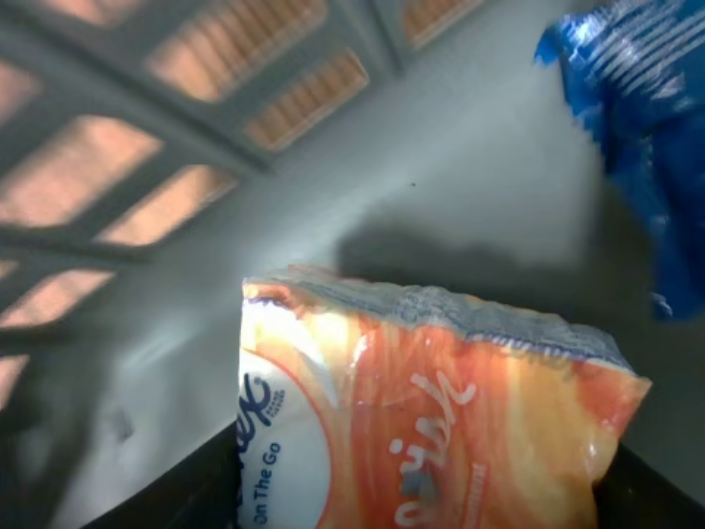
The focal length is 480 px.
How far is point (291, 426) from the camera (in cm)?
7.3
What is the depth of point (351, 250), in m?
0.116
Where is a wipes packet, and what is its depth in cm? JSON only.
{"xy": [439, 404], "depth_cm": 7.1}
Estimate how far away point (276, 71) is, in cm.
8.4
